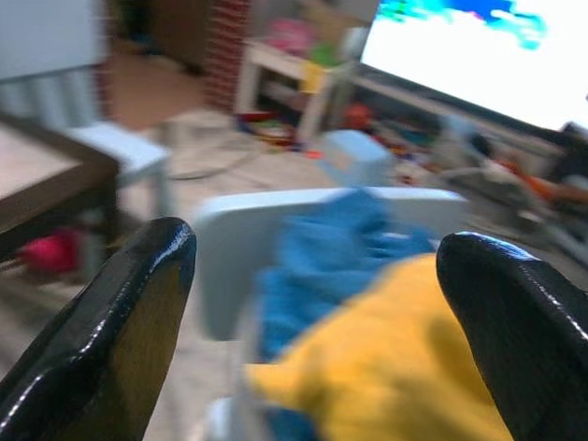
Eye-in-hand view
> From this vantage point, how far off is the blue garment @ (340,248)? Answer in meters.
About 0.340 meters
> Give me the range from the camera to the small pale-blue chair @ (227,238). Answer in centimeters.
About 37.4 centimeters
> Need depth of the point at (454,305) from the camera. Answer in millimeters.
About 97 millimeters
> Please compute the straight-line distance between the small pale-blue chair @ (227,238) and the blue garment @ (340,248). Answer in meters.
About 0.113 meters
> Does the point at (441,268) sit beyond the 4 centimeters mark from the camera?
Yep
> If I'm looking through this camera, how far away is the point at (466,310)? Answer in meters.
About 0.090 meters
